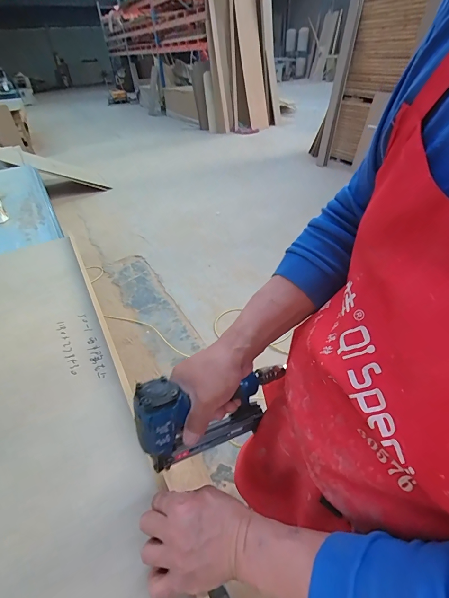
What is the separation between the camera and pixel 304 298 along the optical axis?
399mm

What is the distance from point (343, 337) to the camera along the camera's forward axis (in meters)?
0.294

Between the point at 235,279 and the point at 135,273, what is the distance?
84.6cm

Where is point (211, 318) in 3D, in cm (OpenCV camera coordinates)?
(-8.8, 13.0, 211.0)

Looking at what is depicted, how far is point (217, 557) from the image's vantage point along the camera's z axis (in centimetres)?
33.9

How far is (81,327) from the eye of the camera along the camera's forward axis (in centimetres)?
73.4

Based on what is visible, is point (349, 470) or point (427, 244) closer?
point (427, 244)

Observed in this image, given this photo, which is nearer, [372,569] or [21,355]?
[372,569]

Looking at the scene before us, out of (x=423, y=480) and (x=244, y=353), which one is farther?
(x=244, y=353)

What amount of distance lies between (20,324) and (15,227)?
70.2cm

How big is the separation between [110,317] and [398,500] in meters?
2.107

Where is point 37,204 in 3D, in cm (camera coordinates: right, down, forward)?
(-85.6, -43.5, 142.6)

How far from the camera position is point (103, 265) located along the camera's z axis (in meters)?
2.759

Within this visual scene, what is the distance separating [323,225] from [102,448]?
48.3 centimetres

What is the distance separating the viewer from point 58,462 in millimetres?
486

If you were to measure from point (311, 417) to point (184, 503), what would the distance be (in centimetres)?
17.8

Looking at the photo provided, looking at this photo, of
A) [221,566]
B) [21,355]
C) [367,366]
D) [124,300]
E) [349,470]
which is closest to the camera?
[367,366]

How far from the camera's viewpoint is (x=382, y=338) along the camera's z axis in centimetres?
25.6

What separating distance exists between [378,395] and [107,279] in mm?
2570

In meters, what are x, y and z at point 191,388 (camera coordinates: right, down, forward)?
(-0.041, 0.112, 0.392)

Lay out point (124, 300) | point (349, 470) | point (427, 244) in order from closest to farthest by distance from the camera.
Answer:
point (427, 244), point (349, 470), point (124, 300)

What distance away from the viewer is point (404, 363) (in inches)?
8.95

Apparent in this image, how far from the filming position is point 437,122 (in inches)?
8.21
